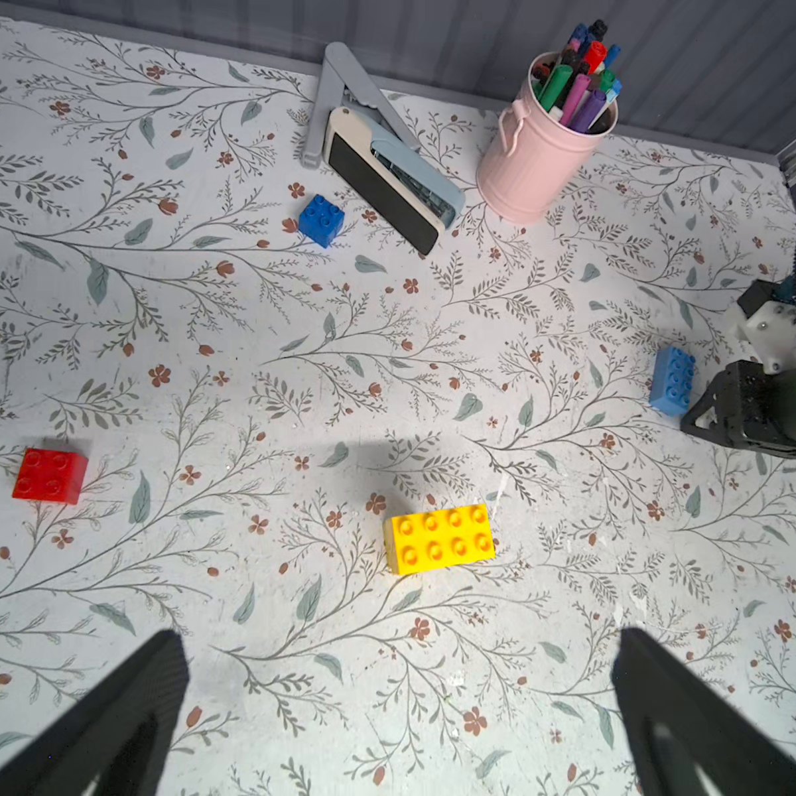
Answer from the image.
**Depth to the blue toy block at pixel (x=673, y=363), please.**
about 469 millimetres

**What is the maximum extent of the yellow brick at pixel (x=448, y=537)?**
about 68 millimetres

**Work out how far the yellow brick at pixel (x=448, y=537) is from the camera's viewpoint.**
about 277 millimetres

